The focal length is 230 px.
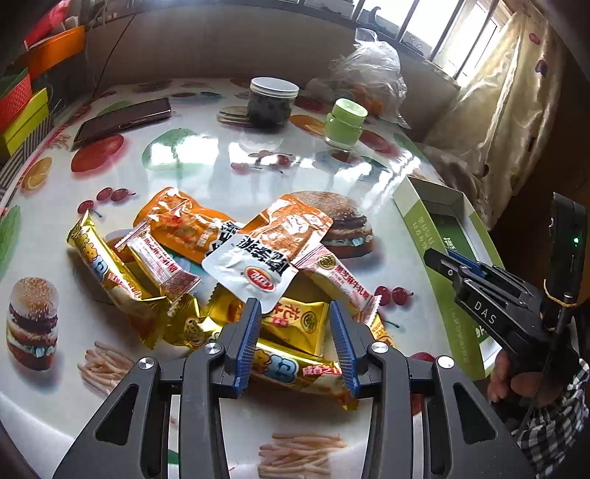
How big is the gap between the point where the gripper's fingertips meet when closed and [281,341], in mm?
28

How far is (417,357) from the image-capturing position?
0.531ft

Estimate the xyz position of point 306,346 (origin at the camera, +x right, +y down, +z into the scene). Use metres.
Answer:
(0.008, 0.063, 0.136)

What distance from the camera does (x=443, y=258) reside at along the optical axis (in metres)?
0.18

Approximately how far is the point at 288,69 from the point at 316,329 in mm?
569

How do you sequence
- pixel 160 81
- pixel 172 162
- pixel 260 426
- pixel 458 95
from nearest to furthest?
pixel 260 426
pixel 172 162
pixel 160 81
pixel 458 95

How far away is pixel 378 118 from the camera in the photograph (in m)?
0.45

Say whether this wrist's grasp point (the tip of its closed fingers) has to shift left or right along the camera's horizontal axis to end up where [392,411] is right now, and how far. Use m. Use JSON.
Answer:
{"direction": "right", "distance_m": 0.028}

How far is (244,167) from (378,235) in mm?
160

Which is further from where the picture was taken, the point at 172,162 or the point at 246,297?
the point at 172,162

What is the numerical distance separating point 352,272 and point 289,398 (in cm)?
11.6

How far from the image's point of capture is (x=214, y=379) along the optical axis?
0.07 metres

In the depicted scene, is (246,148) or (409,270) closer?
(409,270)

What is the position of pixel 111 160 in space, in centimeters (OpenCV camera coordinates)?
(-21.6, -10.3, 18.9)

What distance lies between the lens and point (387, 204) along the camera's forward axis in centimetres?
26.2

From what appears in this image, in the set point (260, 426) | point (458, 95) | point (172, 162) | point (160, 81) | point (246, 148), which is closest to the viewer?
point (260, 426)

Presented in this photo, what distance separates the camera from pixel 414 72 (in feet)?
1.47

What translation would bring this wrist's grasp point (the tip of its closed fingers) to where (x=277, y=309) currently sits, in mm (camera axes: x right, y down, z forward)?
(-10, 4, 8)

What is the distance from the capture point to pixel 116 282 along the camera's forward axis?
0.364 ft

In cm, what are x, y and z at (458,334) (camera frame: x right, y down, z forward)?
(16.3, 8.6, 16.8)

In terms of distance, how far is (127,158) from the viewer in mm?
198

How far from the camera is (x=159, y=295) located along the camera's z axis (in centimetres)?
13.2

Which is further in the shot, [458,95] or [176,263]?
[458,95]

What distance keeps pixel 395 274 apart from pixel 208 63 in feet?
1.87

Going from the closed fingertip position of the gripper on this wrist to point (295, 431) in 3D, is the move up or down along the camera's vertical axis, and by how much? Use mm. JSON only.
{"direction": "down", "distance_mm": 86}

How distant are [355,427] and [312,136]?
348 mm

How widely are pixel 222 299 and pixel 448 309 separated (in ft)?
0.69
